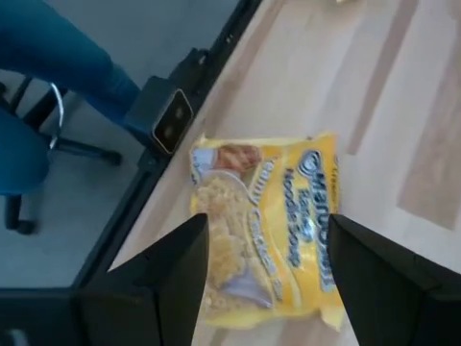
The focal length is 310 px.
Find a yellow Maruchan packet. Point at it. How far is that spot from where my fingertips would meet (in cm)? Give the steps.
Where the fingertips would meet: at (271, 227), depth ≈ 10.9 cm
Yellow Maruchan packet: at (265, 179), depth ≈ 22.7 cm
Ahead = object depth - fingertip depth = 22.7 - 10.9 = 11.8 cm
Right of the fingertips ≈ 0.7 cm
Down from the fingertips ≈ -1.5 cm
Distance = sqrt(ahead^2 + right^2 + down^2) = sqrt(11.8^2 + 0.7^2 + (-1.5)^2) = 11.9 cm
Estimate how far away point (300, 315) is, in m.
0.22
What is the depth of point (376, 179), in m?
0.26
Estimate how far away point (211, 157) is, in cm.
24.0
